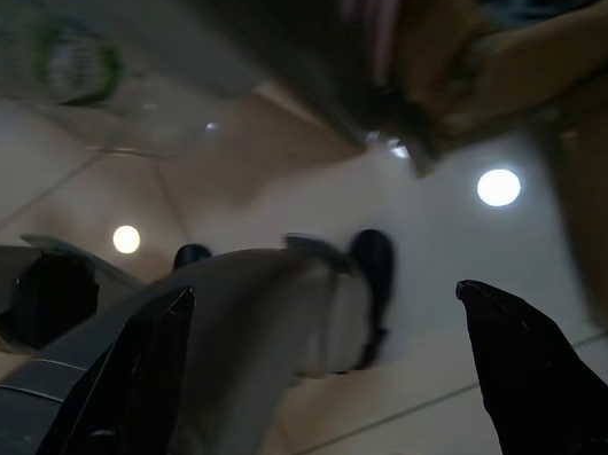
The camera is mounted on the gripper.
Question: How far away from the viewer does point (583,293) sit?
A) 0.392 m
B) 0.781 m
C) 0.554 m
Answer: C

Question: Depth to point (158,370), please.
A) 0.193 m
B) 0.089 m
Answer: B

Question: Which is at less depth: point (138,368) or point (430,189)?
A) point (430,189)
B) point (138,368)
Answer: B

